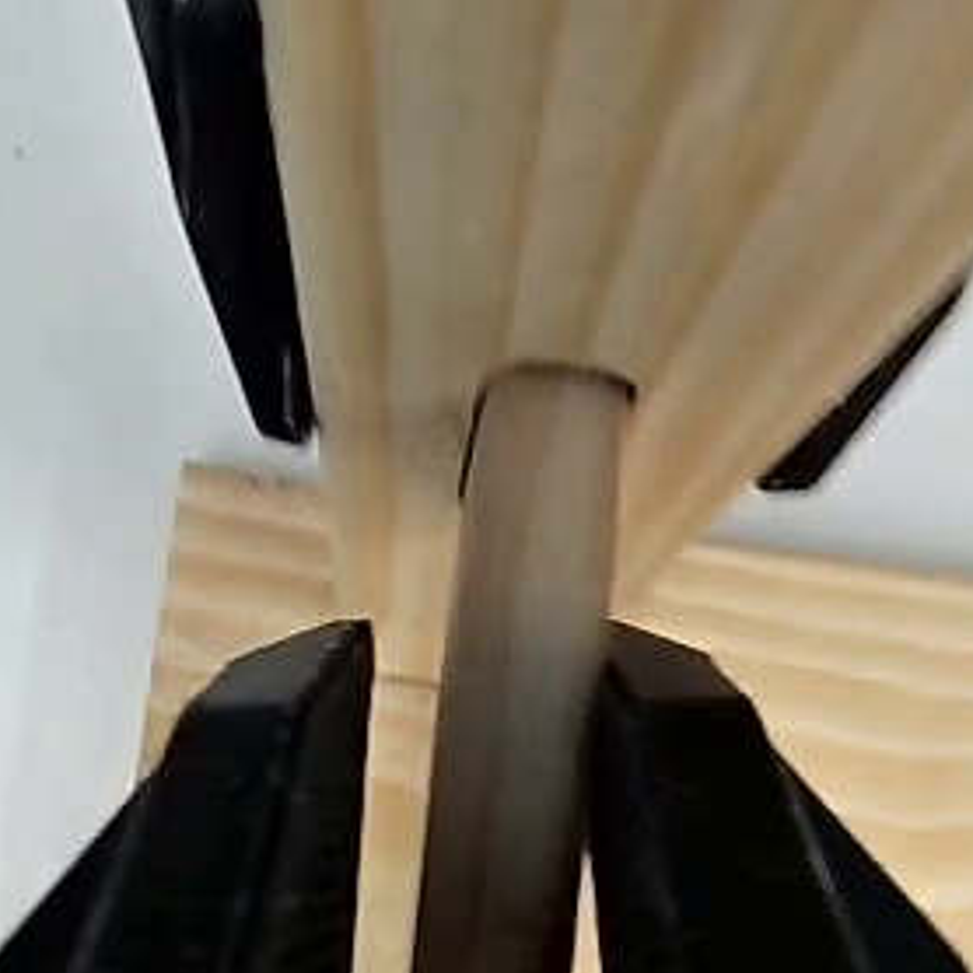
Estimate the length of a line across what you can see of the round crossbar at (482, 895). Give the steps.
Physical size ≈ 1.2 cm
Opposite edges: (421, 889), (570, 905)
Apparent size = √((570 − 421)² + (905 − 889)²) = 150 px
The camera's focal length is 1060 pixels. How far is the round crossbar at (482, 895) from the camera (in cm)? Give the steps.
Depth = focal length × physical size / apparent size = 1060 × 1.2 / 150 = 8.5 cm
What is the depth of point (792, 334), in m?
0.086
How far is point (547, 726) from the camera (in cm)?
8.6
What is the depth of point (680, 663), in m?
0.090
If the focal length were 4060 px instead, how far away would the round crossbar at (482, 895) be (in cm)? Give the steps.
Depth = focal length × physical size / apparent size = 4060 × 1.2 / 150 = 32.5 cm
